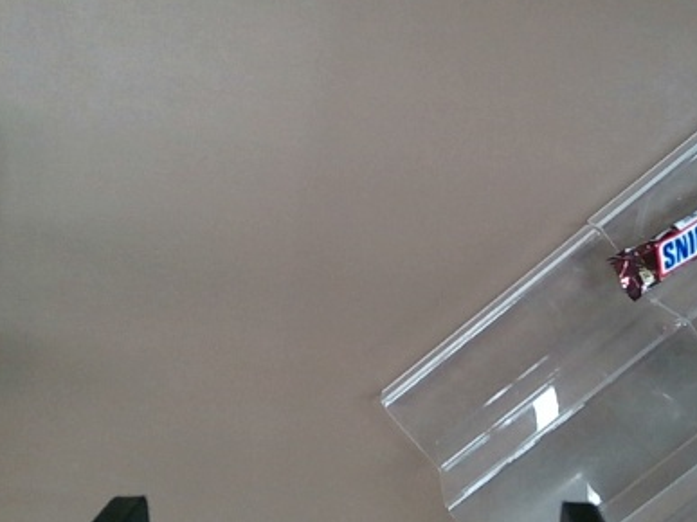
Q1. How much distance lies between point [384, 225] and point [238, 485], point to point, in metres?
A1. 0.262 metres.

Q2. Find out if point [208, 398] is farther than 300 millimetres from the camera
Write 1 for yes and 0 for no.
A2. 1

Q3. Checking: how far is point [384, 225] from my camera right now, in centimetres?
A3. 59.7 centimetres.

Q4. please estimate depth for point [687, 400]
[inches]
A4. 23.3 inches.

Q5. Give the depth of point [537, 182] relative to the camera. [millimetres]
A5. 581 millimetres.

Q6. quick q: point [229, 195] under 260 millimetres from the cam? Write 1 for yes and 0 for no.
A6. 0

